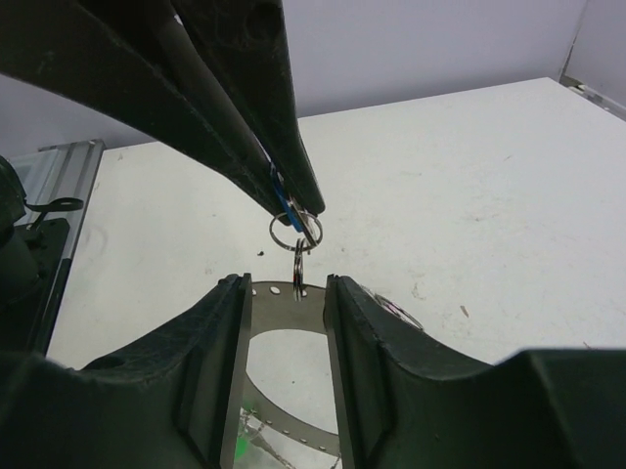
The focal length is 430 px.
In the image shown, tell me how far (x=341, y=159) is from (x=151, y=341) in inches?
18.87

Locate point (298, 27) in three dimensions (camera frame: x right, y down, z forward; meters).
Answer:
(-0.020, -0.282, 0.575)

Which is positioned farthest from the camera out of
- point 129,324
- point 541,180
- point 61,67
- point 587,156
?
point 587,156

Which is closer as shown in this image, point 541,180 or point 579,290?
point 579,290

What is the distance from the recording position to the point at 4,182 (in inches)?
12.51

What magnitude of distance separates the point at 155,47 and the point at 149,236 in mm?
396

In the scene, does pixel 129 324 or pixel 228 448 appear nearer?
pixel 228 448

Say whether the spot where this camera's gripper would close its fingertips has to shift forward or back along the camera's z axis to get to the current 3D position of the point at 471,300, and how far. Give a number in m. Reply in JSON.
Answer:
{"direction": "forward", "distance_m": 0.216}

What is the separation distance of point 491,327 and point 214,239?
27.2cm

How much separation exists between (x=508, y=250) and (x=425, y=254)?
0.08 m

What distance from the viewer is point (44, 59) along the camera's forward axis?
6.8 cm

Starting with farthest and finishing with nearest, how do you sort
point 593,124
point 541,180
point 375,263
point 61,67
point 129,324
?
1. point 593,124
2. point 541,180
3. point 375,263
4. point 129,324
5. point 61,67

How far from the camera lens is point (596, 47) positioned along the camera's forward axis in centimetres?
65.7

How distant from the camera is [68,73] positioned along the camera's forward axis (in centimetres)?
7.3

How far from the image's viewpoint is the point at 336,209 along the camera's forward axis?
0.47 metres

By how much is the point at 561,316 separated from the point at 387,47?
0.45 metres

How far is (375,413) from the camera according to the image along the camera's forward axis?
0.07 m

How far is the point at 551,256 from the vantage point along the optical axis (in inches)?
15.71

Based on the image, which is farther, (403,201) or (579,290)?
(403,201)

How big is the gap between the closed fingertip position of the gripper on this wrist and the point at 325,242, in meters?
0.28

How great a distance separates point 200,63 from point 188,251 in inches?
13.82

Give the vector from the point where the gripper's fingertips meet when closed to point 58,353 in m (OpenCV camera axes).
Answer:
(-0.203, 0.081, 0.193)

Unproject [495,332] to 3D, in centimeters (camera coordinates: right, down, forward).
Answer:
(14.4, 7.8, 34.0)

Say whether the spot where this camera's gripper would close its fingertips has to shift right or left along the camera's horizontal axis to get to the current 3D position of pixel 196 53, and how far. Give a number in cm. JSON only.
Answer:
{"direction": "left", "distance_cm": 1.8}

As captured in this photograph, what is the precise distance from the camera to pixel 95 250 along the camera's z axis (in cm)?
43.5

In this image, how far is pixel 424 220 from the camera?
0.45 meters

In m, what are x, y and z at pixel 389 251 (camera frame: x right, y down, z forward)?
(0.074, 0.017, 0.415)
